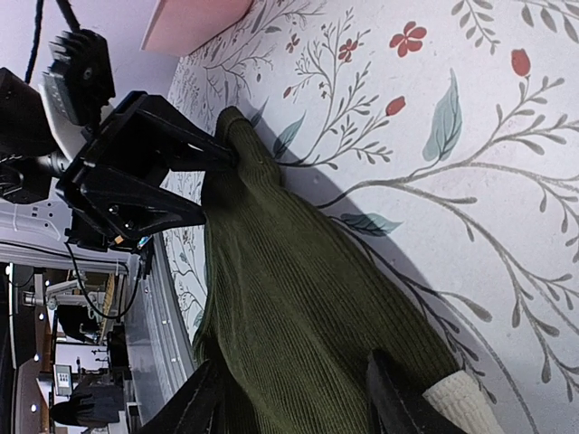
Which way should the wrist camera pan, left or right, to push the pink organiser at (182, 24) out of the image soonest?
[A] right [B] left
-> A
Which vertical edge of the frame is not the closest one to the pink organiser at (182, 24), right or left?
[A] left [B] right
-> B
